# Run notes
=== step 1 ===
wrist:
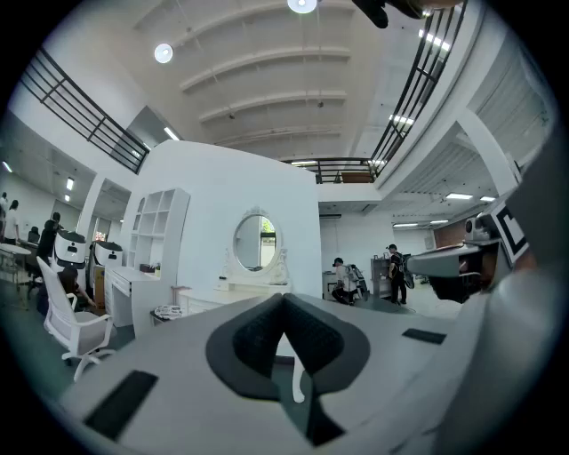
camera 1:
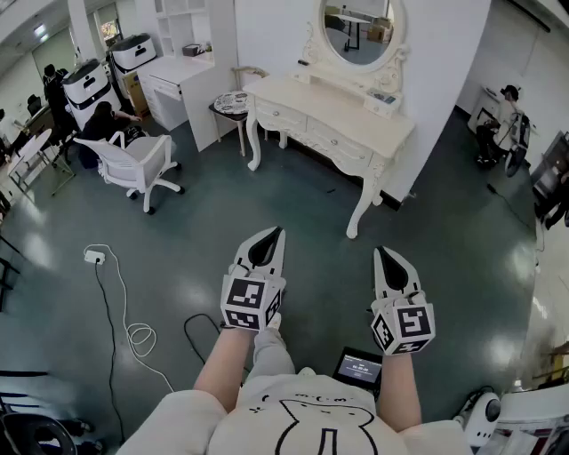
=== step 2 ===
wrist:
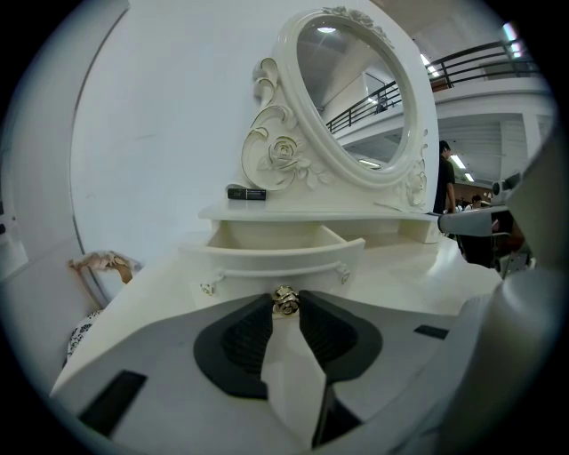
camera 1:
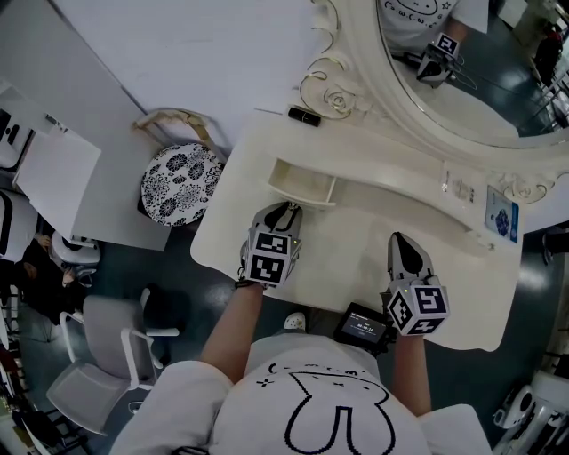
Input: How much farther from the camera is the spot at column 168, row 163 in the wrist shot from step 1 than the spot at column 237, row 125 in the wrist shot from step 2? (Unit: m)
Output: 1.76
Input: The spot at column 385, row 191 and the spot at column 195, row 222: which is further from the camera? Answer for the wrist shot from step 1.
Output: spot at column 385, row 191
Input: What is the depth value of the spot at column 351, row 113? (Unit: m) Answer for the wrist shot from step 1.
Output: 3.61
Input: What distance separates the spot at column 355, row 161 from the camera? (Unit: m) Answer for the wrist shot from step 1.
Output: 3.40
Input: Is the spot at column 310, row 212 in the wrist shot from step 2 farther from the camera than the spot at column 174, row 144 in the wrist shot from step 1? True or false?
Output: false
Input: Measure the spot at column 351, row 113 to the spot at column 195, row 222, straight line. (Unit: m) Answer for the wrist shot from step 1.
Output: 5.65
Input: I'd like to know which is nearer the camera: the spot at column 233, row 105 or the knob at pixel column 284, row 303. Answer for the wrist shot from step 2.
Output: knob at pixel column 284, row 303
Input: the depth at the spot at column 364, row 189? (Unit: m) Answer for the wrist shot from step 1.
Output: 2.86
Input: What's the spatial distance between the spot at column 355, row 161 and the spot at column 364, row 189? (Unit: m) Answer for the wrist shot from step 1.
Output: 1.13
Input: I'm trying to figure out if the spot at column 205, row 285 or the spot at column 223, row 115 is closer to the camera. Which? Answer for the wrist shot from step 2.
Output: spot at column 205, row 285
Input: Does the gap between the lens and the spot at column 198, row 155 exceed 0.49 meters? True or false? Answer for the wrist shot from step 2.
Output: false
